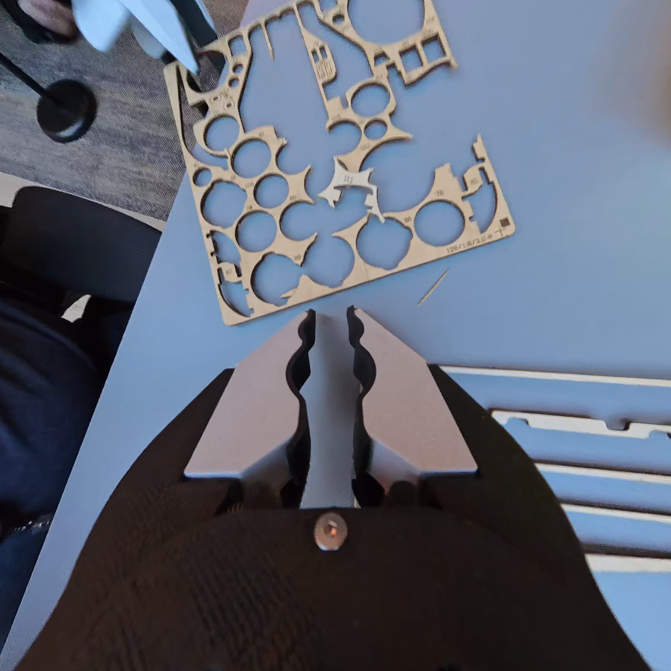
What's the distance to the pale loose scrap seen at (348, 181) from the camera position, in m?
0.160 meters

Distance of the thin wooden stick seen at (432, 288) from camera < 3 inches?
No

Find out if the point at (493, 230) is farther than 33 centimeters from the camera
No

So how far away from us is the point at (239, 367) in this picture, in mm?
95 millimeters

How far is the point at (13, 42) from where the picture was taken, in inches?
46.6 inches

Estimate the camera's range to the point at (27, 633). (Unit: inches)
7.0 inches

